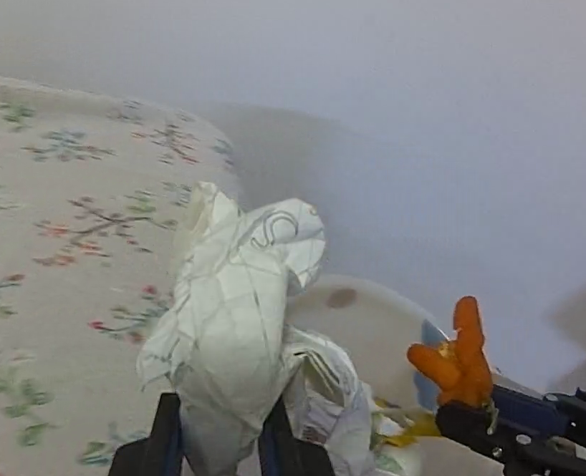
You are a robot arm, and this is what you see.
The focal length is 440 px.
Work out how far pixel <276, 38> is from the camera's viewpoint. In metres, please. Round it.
It's roughly 0.42 m from the lens.
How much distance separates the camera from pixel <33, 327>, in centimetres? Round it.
Maybe 16 cm.
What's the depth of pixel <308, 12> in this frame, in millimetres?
405 mm.
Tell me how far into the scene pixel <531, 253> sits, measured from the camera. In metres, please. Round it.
Approximately 0.54 m.
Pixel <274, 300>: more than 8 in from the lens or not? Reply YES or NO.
NO
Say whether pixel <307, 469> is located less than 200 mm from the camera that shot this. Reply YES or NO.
YES
